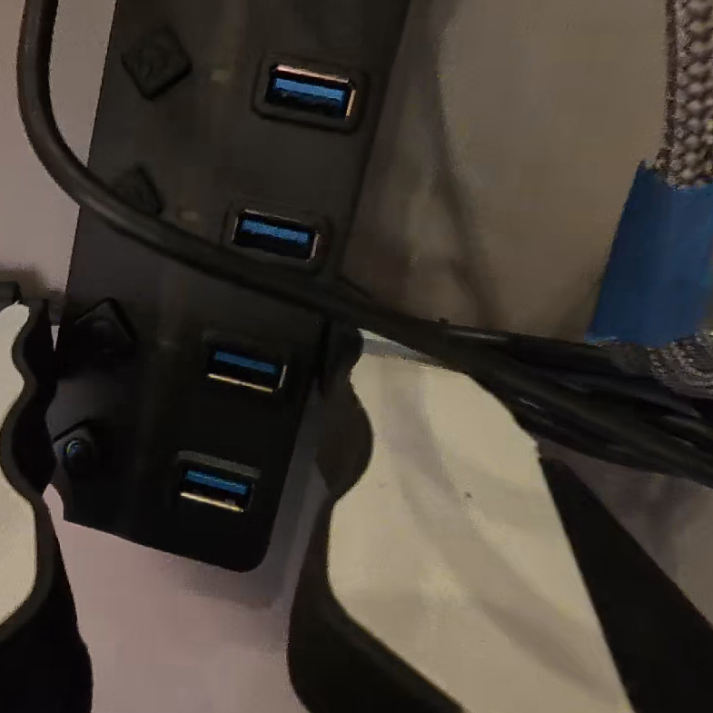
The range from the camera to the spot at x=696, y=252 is 11 centimeters.
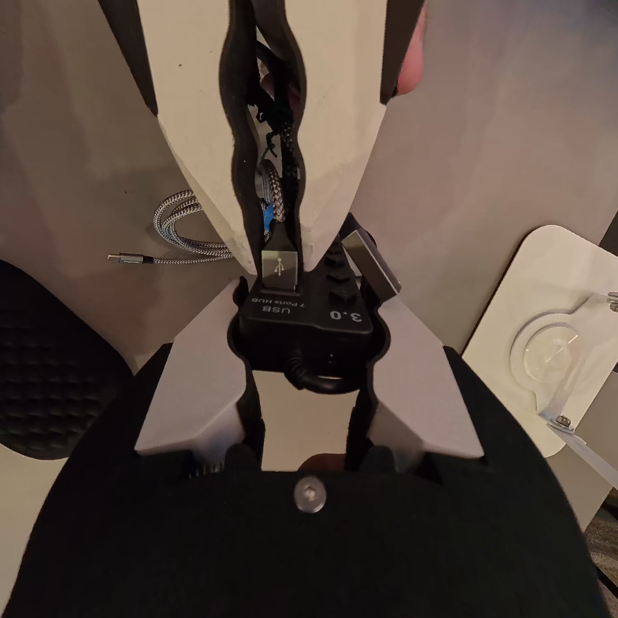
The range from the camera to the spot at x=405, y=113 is 23 centimeters.
